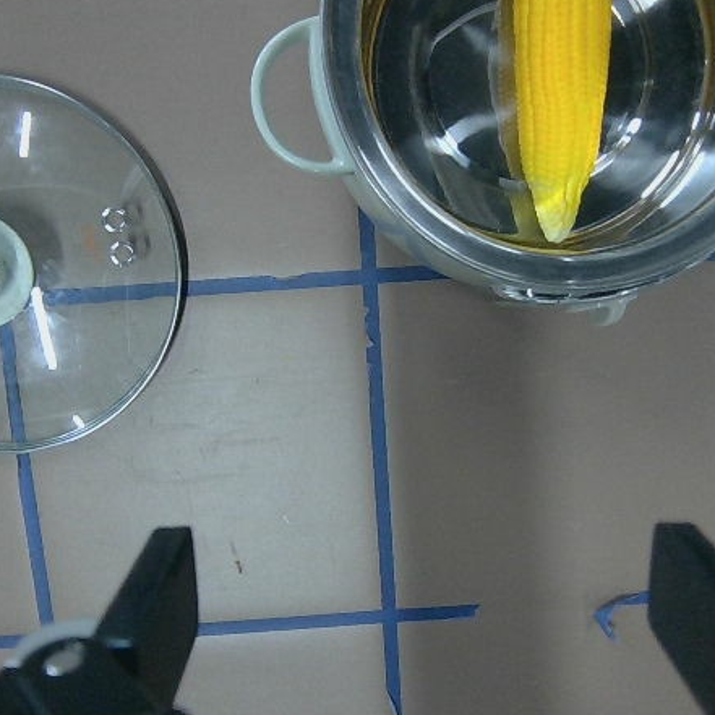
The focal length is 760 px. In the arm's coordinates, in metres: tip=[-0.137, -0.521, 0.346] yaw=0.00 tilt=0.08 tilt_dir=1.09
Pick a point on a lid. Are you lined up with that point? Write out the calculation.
Lid: pixel (13, 266)
Where the gripper would land: (377, 348)
Offset right in the picture ≈ -0.216 m
Offset up in the picture ≈ 0.058 m
Picture right, in the arm's axes = (cos(yaw), sin(yaw)) = (cos(0.00), sin(0.00)) = (1.000, 0.000)
Picture up, in the arm's axes = (-sin(yaw), cos(yaw)) = (0.000, 1.000)
Move = offset right × picture right + offset up × picture up = -0.216 × (1.000, 0.000) + 0.058 × (0.000, 1.000) = (-0.216, 0.058) m
Goal = tip + move = (-0.137, -0.521) + (-0.216, 0.058) = (-0.353, -0.463) m
Distance to move = √((-0.216)² + 0.058²) = 0.224 m
Lined up (within 0.02 m)? 0.224 ≥ 0.02, so no
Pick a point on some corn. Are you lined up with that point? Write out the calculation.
Corn: pixel (560, 12)
Where the gripper would land: (377, 348)
Offset right in the picture ≈ 0.091 m
Offset up in the picture ≈ 0.180 m
Picture right, in the arm's axes = (cos(yaw), sin(yaw)) = (cos(0.00), sin(0.00)) = (1.000, 0.000)
Picture up, in the arm's axes = (-sin(yaw), cos(yaw)) = (0.000, 1.000)
Move = offset right × picture right + offset up × picture up = 0.091 × (1.000, 0.000) + 0.180 × (0.000, 1.000) = (0.091, 0.180) m
Goal = tip + move = (-0.137, -0.521) + (0.091, 0.180) = (-0.046, -0.341) m
Distance to move = √(0.091² + 0.180²) = 0.202 m
Lined up (within 0.02 m)? 0.202 ≥ 0.02, so no
